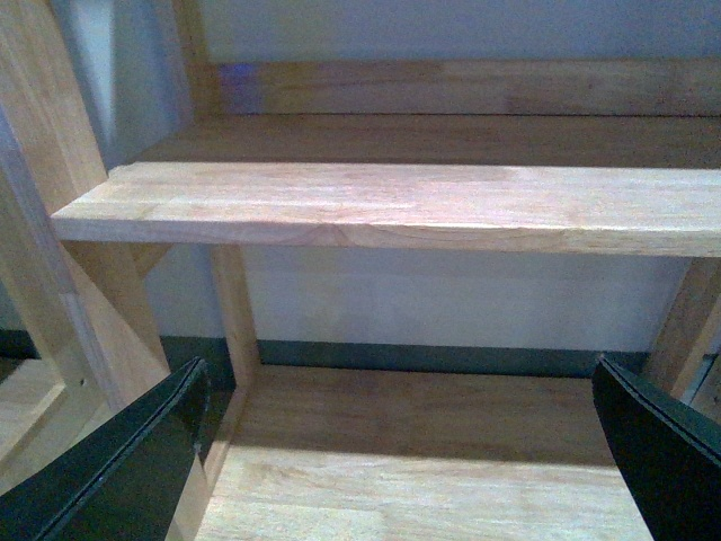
Give the 3D distance separating the spot at x=38, y=78 and the bare wooden shelf board at pixel x=394, y=207. Report lengths in centimetres.
Around 22.8 cm.

Taking depth into account, what's the distance between the spot at x=313, y=118 and the spot at x=175, y=86, in centimetres?
Around 15.4 cm.

How far away does the bare wooden shelf board at pixel x=394, y=207 sit from the point where this was shot, in centimetres?
Around 28.3 cm.

